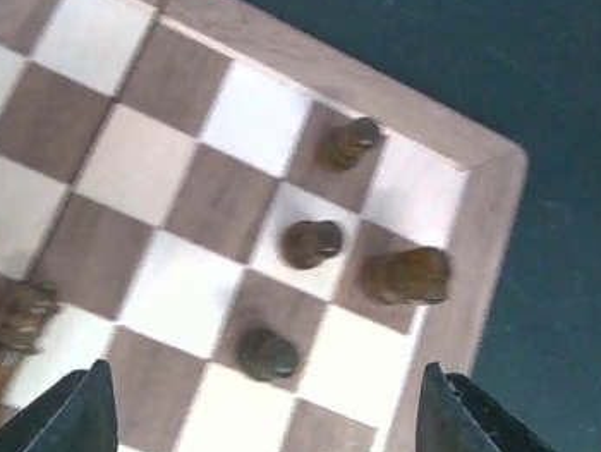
gripper approach distance the dark pawn at pixel [309, 243]: 9.5 cm
forward TCP travel left to the board at pixel [103, 126]: 12.0 cm
sideways offset of the dark pawn at pixel [309, 243] from fingertips: 1.1 cm right
